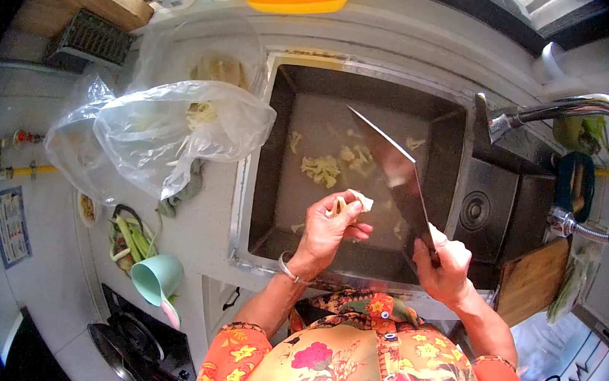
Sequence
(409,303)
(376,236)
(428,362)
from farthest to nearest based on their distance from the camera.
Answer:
(376,236) > (409,303) > (428,362)

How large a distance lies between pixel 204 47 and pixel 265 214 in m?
0.416

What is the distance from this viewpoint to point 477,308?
0.713ft

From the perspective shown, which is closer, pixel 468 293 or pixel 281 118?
pixel 468 293

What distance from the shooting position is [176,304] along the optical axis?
0.483m

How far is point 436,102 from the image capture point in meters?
0.469

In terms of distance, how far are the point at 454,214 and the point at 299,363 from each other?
36.4 cm

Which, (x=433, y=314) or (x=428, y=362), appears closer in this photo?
(x=428, y=362)

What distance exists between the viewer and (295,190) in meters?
0.555

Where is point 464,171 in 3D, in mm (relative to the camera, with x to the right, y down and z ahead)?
(296, -38, 352)

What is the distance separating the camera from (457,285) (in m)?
0.216

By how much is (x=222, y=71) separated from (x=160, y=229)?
369 mm

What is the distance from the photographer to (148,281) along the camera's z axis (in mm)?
359

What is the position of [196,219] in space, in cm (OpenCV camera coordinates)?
(-22.5, 5.8, 44.0)

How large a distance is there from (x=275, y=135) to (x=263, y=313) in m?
0.399

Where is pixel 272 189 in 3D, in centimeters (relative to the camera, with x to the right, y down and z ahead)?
(-7.8, -0.2, 55.8)

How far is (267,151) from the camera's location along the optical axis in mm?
550

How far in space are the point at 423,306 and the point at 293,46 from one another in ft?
1.958

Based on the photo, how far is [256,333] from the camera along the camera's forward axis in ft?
0.833

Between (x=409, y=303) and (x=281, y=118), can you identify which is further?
(x=281, y=118)

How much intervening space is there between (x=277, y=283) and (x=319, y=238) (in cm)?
8.8

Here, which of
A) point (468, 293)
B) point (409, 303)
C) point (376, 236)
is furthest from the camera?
point (376, 236)

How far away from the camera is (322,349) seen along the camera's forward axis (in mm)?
202
